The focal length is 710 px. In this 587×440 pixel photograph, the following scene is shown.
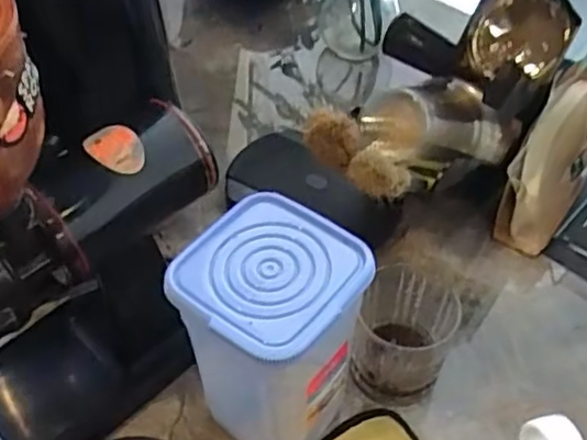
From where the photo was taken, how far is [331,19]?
91.6 centimetres

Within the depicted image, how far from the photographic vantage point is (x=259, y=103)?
1.073 metres

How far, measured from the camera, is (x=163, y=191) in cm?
50.7

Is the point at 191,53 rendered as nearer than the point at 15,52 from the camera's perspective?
No

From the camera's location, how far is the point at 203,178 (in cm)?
51.7

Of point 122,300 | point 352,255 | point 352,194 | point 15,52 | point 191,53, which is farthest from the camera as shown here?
point 191,53

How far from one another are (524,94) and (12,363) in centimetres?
52.1

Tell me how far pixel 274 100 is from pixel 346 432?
0.625m

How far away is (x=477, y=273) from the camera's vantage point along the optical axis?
0.682m

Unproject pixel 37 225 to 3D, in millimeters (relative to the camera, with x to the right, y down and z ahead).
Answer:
(-160, 4, 443)

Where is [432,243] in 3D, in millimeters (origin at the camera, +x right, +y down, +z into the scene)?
(138, 23, 697)

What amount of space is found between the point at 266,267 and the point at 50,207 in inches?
5.67

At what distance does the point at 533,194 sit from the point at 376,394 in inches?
9.98

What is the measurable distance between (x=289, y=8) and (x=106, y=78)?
411mm

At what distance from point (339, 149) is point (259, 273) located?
0.526ft

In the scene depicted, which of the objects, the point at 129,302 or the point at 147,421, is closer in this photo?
the point at 147,421

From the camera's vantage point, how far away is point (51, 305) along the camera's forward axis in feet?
2.077

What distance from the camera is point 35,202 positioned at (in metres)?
0.450

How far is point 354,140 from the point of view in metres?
0.554

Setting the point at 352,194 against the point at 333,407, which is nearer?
the point at 333,407

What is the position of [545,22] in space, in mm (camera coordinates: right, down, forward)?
(242, -190, 682)

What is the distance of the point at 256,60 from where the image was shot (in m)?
0.996

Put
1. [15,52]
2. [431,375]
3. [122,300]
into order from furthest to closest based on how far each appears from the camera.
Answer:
1. [122,300]
2. [431,375]
3. [15,52]
